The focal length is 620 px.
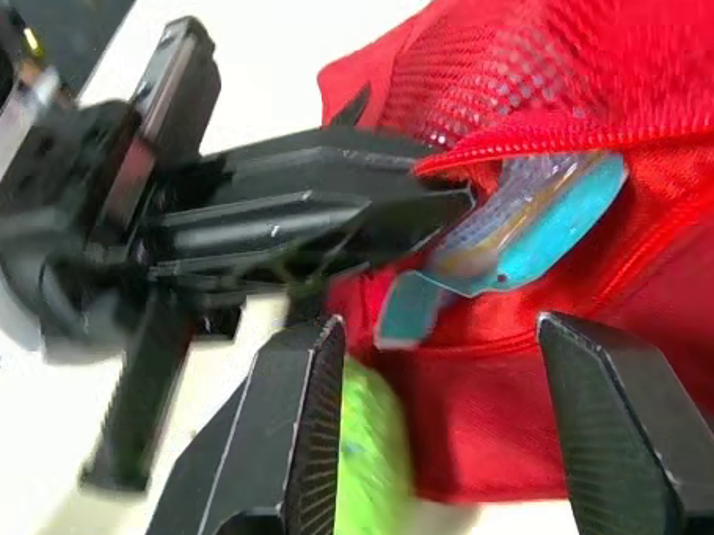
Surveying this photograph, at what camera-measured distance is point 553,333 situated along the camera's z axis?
0.09m

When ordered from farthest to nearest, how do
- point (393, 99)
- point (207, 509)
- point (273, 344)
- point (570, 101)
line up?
point (393, 99) → point (570, 101) → point (273, 344) → point (207, 509)

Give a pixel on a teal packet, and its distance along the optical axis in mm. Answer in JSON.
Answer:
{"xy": [528, 231], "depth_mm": 118}

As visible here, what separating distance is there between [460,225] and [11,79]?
10.1 cm

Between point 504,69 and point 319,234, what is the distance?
0.05m

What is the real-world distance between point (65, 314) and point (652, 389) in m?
0.12

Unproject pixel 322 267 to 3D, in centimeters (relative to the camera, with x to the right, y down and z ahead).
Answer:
(-0.7, 0.0, 12.2)

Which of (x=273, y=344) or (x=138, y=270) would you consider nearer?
(x=273, y=344)

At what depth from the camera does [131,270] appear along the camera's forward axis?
0.13 meters

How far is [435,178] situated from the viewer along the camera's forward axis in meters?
0.11

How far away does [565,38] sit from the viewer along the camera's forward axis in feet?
0.36

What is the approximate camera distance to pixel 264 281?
0.13 m

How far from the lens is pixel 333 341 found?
3.30 inches

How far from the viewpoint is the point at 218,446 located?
6.4 centimetres

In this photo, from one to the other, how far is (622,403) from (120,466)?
0.338 ft

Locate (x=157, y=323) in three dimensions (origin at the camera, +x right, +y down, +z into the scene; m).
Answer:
(-0.044, 0.013, 0.137)

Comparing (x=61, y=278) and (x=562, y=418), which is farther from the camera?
(x=61, y=278)

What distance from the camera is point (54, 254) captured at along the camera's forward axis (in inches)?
5.02
